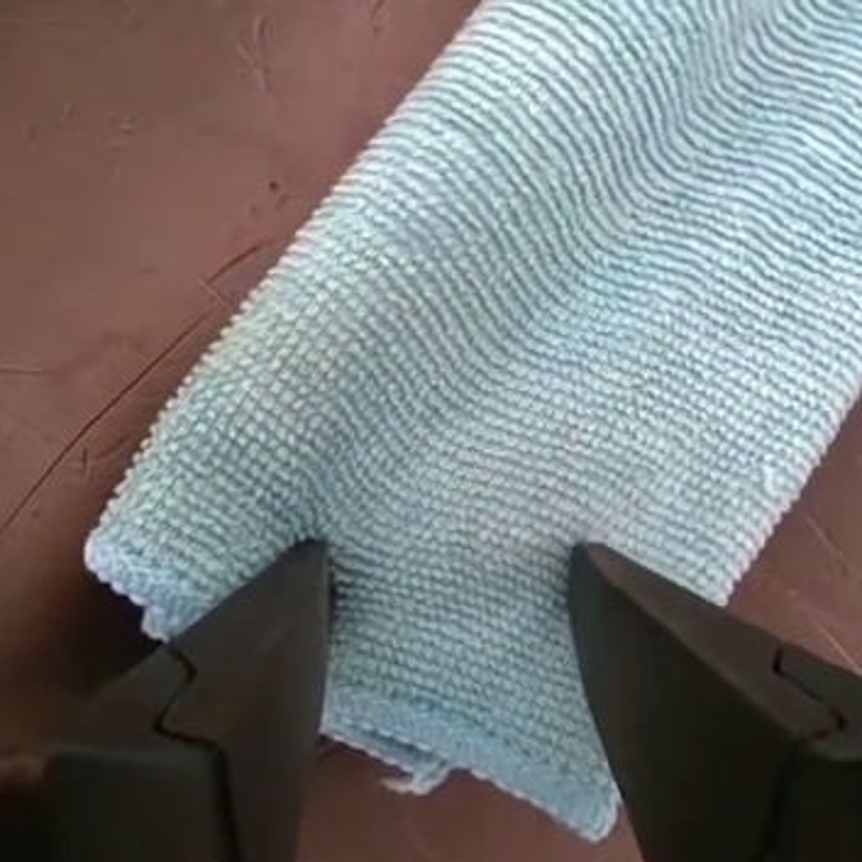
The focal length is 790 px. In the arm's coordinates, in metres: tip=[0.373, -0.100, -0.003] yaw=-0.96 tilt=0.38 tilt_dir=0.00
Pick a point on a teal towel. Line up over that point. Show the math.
Teal towel: at (619, 321)
Spot straight below the gripper: (453, 585)
Error right in the picture: about 0.024 m
Error up in the picture: about 0.037 m
Picture right, in the arm's axes = (cos(yaw), sin(yaw)) = (cos(-0.96), sin(-0.96)) = (0.574, -0.819)
Picture up, in the arm's axes = (-sin(yaw), cos(yaw)) = (0.819, 0.574)
Move = error right * picture right + error up * picture up = 0.024 * (0.574, -0.819) + 0.037 * (0.819, 0.574) = (0.044, 0.002) m
Target = tip + move = (0.373, -0.100) + (0.044, 0.002) = (0.417, -0.098) m
Length of the move = sqrt(0.044^2 + 0.002^2) = 0.044 m
Already lined up (within 0.02 m)? 0.044 >= 0.02, so no
